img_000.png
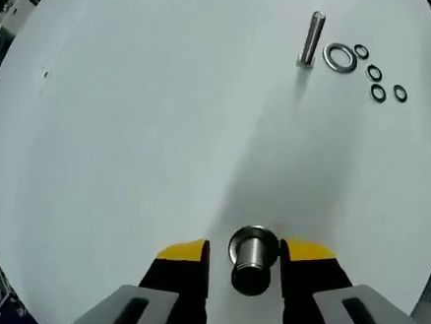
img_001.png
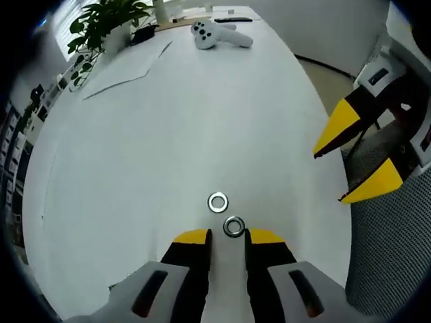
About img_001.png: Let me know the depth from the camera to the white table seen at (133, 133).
~18.4 centimetres.
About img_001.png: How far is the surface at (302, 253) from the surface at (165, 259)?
~12.5 centimetres.
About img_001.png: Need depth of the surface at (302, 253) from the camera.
~10.5 centimetres.
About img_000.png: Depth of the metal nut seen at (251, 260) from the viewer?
~9.9 centimetres.
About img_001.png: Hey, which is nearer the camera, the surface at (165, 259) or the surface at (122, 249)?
The surface at (165, 259).
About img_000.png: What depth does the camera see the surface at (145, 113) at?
~18.7 centimetres.
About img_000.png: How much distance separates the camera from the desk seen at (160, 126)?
~18.2 centimetres.
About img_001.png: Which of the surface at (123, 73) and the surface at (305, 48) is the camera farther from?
The surface at (305, 48).
